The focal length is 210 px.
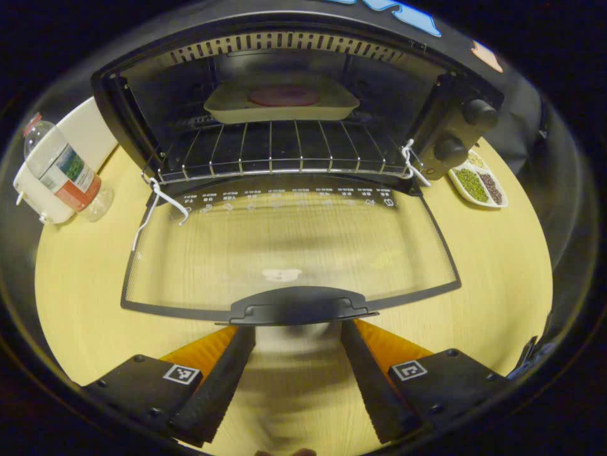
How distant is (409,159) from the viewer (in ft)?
0.593

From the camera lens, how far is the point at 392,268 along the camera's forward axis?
0.581 ft

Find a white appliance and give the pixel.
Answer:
[82,136]

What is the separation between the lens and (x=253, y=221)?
190 millimetres

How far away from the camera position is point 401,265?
179 millimetres

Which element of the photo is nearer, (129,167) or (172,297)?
(172,297)

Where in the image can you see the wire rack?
[279,156]

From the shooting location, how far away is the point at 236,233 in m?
0.183

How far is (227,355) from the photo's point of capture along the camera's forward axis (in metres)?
0.085

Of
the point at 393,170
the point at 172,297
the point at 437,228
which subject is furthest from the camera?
the point at 437,228

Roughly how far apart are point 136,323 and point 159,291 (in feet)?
0.189

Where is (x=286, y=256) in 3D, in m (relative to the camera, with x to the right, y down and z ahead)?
(-0.015, 0.029, 0.176)

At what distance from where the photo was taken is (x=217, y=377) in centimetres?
6.1

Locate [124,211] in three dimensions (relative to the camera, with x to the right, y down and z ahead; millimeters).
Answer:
(-236, -26, 190)

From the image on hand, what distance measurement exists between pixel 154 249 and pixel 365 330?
0.690ft

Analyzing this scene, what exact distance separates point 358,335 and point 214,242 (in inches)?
5.96

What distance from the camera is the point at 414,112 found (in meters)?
0.142

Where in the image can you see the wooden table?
(76,285)

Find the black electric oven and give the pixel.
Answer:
(455, 126)

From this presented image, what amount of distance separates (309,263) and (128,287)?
195 millimetres

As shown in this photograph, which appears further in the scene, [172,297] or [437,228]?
[437,228]

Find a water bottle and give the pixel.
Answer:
(57, 168)
